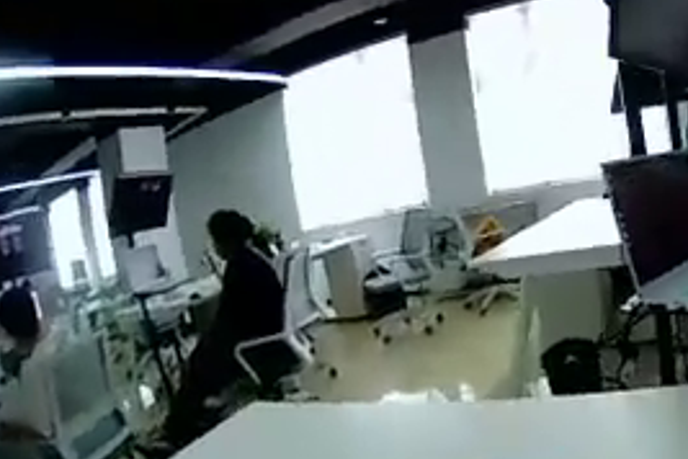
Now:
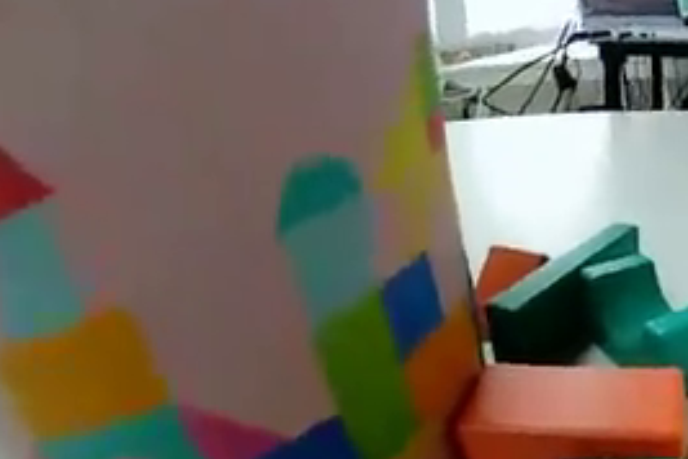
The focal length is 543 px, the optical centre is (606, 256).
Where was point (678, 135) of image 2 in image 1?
out of view
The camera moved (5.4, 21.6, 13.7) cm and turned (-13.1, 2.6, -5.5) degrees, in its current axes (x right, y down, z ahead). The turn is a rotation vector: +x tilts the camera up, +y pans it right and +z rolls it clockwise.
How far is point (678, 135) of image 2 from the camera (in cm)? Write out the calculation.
Same point in image 1: out of view, so can't triangulate
Estimated depth ≈ 57.1 cm
